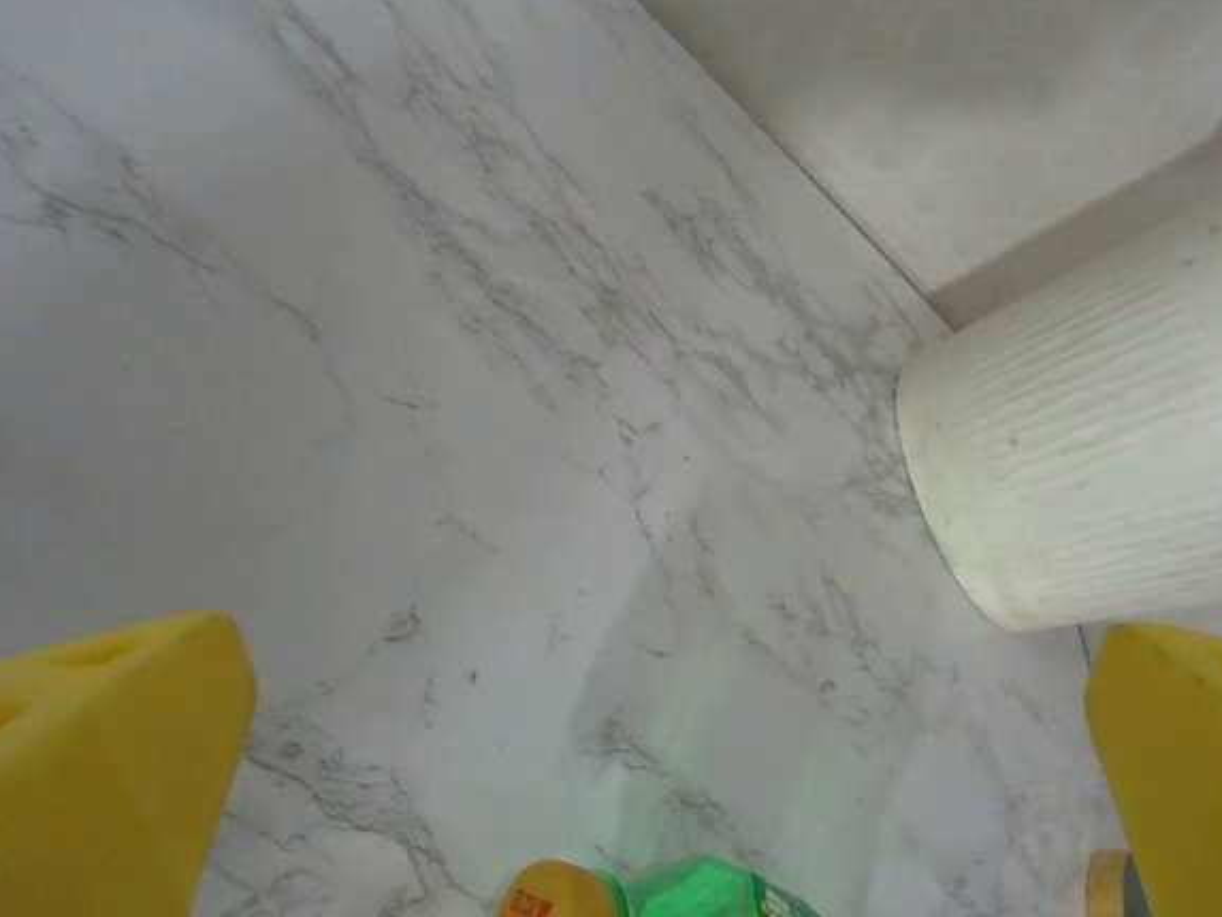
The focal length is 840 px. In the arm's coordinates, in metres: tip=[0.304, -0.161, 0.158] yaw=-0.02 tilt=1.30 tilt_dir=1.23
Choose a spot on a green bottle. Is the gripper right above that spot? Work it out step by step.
Green bottle: pixel (702, 886)
Going straight down, the gripper lands at: (144, 809)
Error right in the picture ≈ 0.134 m
Error up in the picture ≈ -0.004 m
Picture right, in the arm's axes = (cos(yaw), sin(yaw)) = (cos(-0.02), sin(-0.02)) = (1.000, -0.020)
Picture up, in the arm's axes = (-sin(yaw), cos(yaw)) = (0.020, 1.000)
Move = error right × picture right + error up × picture up = 0.134 × (1.000, -0.020) + (-0.004) × (0.020, 1.000) = (0.134, -0.007) m
Goal = tip + move = (0.304, -0.161) + (0.134, -0.007) = (0.438, -0.168) m
Distance to move = √(0.134² + (-0.007)²) = 0.134 m
Lined up (within 0.02 m)? 0.134 ≥ 0.02, so no
